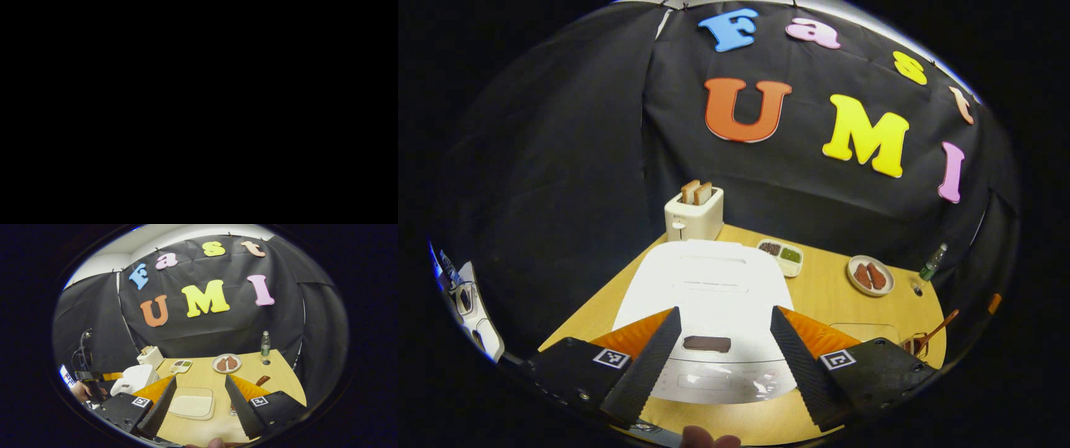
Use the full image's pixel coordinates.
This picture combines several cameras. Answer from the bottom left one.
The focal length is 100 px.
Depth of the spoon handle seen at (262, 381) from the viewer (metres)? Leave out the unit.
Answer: 0.236
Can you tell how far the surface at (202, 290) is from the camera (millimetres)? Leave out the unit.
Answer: 740
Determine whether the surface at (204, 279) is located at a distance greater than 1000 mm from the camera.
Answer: No.
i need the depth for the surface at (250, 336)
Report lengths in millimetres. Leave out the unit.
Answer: 749
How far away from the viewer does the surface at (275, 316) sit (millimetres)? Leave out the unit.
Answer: 643
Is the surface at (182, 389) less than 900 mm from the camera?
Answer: Yes.
